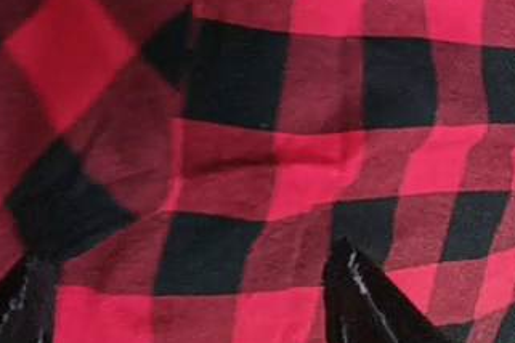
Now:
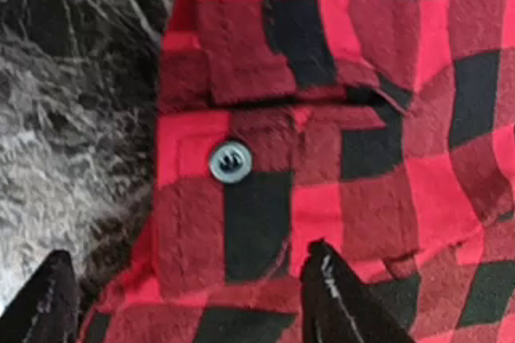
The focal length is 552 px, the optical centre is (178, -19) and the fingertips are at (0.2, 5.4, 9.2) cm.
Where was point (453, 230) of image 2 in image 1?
[426, 152]
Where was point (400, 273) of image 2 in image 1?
[372, 195]
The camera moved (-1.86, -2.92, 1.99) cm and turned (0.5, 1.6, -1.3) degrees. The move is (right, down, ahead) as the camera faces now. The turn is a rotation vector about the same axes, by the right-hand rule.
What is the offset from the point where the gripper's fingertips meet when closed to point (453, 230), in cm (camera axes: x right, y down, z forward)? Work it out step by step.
Match in image 1: (426, 152)
Lens distortion: too large to triangulate
Estimated depth ~ 18.6 cm
Right of the camera ~ 11.0 cm
Down from the camera ~ 10.0 cm
From the fingertips = (right, down, depth) - fingertips = (11.0, 10.0, 18.6) - (0.2, 5.4, 9.2) = (10.8, 4.6, 9.4) cm
Between the fingers? no
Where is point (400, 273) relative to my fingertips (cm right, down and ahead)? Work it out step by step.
Match in image 1: (372, 195)
Lens distortion: too large to triangulate
Estimated depth ~ 20.5 cm
Right of the camera ~ 9.7 cm
Down from the camera ~ 12.8 cm
From the fingertips = (right, down, depth) - fingertips = (9.7, 12.8, 20.5) - (0.2, 5.4, 9.2) = (9.5, 7.4, 11.3) cm
Between the fingers? no
